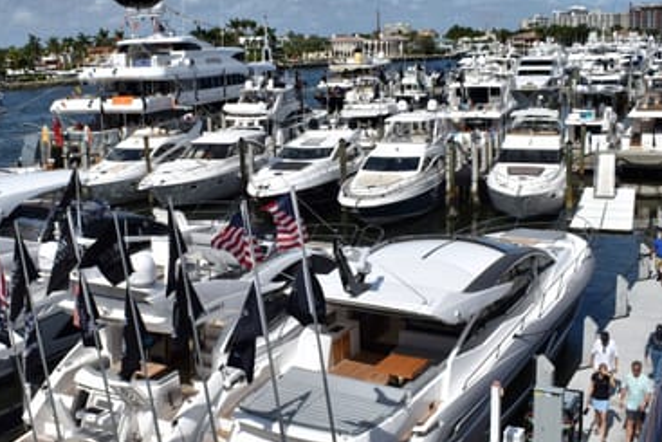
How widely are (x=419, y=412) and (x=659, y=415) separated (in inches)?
122

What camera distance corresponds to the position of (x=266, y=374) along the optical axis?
38.4ft

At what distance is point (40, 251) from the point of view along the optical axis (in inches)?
628

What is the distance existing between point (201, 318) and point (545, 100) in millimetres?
42619

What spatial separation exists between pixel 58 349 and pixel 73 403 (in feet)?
10.6

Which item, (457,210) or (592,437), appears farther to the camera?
(457,210)

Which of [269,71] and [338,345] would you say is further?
[269,71]

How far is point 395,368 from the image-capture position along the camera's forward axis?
12.1 m

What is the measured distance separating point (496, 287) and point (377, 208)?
48.0ft

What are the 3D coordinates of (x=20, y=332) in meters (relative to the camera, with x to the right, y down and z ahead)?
(-4.80, 1.74, 12.07)

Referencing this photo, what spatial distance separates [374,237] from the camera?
27.1m

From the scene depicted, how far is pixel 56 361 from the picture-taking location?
1451 cm

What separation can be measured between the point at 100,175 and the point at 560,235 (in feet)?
67.4

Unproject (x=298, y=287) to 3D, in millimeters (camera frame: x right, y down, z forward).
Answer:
(-387, 778, 9381)

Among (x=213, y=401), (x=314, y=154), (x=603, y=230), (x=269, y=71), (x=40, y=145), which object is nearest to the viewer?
(x=213, y=401)

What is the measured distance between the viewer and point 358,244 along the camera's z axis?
1013 inches

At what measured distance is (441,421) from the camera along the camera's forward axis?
1024 centimetres

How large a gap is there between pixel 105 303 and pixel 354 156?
2192 centimetres

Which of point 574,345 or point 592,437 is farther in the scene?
point 574,345

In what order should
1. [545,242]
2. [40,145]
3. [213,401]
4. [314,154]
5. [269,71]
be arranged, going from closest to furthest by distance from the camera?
[213,401] → [545,242] → [314,154] → [40,145] → [269,71]

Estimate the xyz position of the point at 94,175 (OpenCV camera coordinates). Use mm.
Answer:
(-9766, -1850, 32154)

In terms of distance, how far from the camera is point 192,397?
38.0ft

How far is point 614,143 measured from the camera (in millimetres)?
35659
